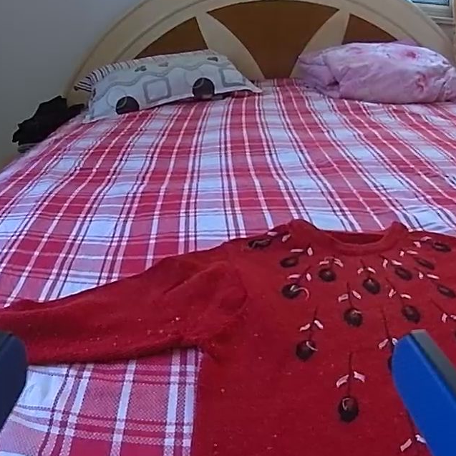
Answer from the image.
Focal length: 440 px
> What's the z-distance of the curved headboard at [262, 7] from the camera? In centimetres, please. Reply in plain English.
From where the picture was taken, the curved headboard at [262, 7] is about 175.0 centimetres away.
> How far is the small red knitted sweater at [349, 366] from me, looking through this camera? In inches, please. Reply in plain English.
In this image, the depth of the small red knitted sweater at [349, 366] is roughly 14.2 inches.
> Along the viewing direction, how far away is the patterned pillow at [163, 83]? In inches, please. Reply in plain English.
Seen from the camera, the patterned pillow at [163, 83] lies at a depth of 57.7 inches.
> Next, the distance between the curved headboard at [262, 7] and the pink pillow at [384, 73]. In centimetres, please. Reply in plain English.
Measured point to point, the curved headboard at [262, 7] and the pink pillow at [384, 73] are 66.0 centimetres apart.
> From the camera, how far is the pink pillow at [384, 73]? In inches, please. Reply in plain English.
Measured from the camera, the pink pillow at [384, 73] is 54.6 inches away.
